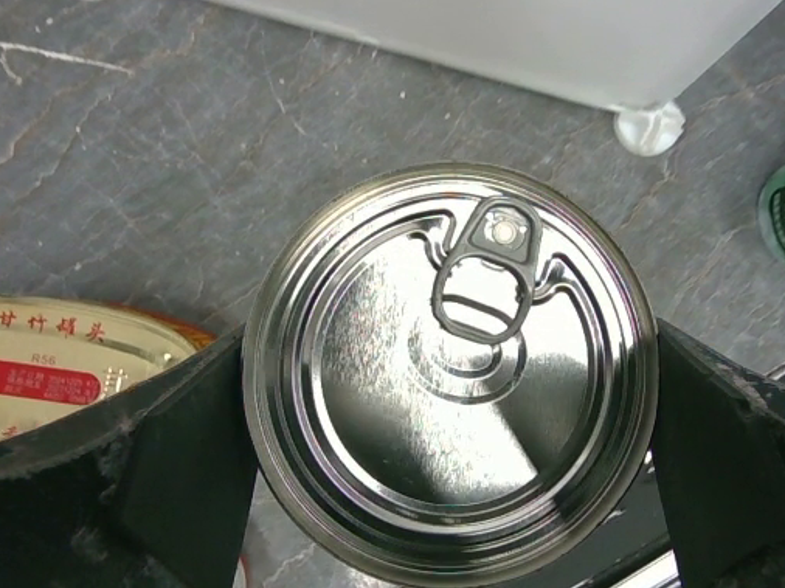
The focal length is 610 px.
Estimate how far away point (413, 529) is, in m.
0.111
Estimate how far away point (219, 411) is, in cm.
10.9
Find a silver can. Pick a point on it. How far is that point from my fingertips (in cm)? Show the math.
Where the fingertips would meet: at (457, 333), depth ≈ 14.9 cm
Silver can: at (452, 348), depth ≈ 11.9 cm
Forward = object depth - fingertip depth = 11.9 - 14.9 = -3.0 cm
Right of the fingertips ≈ -0.1 cm
Down from the fingertips ≈ -0.1 cm
Straight-line distance = sqrt(forward^2 + right^2 + down^2) = sqrt((-3.0)^2 + (-0.1)^2 + (-0.1)^2) = 3.0 cm
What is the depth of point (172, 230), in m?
0.298
